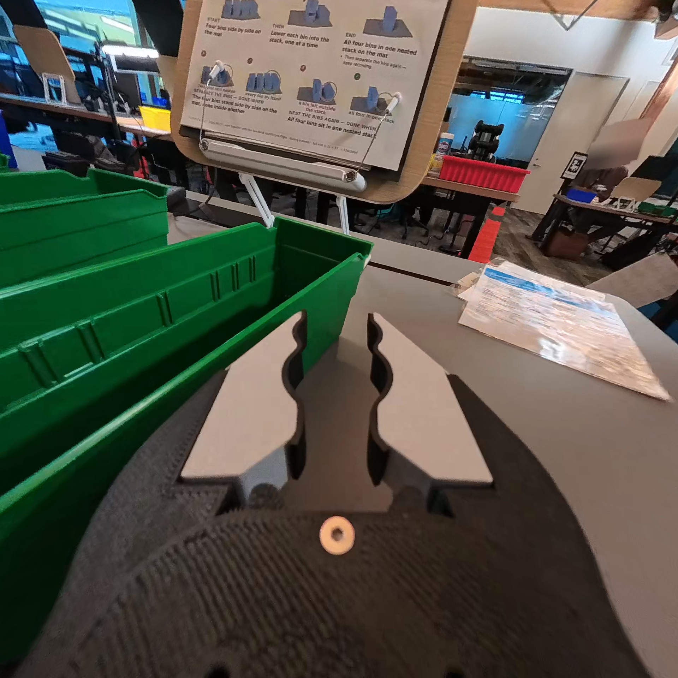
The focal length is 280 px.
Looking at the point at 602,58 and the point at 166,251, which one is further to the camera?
the point at 602,58

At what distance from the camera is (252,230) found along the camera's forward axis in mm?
252

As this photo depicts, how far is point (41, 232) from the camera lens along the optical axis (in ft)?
0.726

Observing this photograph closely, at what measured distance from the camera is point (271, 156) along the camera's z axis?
1.076 ft

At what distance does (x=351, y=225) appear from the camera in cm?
254.1

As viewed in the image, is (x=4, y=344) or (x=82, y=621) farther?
(x=4, y=344)

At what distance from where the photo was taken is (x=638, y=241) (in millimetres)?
3406

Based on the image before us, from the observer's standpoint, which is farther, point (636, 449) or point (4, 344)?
point (636, 449)

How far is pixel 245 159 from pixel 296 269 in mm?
163

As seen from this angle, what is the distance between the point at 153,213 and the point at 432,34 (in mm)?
341

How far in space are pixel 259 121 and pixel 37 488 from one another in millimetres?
396

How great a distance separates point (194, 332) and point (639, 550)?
32.9 cm

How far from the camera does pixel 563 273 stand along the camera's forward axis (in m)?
3.126

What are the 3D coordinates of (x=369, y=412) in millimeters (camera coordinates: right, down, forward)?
(25, 60, 231)

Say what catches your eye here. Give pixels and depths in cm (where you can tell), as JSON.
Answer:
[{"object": "white stand", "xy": [259, 201], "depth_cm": 44.7}, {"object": "orange cone", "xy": [484, 235]}, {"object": "laminated sheet", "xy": [550, 319], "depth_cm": 42.3}]

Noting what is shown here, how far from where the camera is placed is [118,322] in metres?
0.169

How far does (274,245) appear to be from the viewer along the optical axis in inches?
11.25

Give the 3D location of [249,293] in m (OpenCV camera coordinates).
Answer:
(-0.085, -0.043, 0.270)
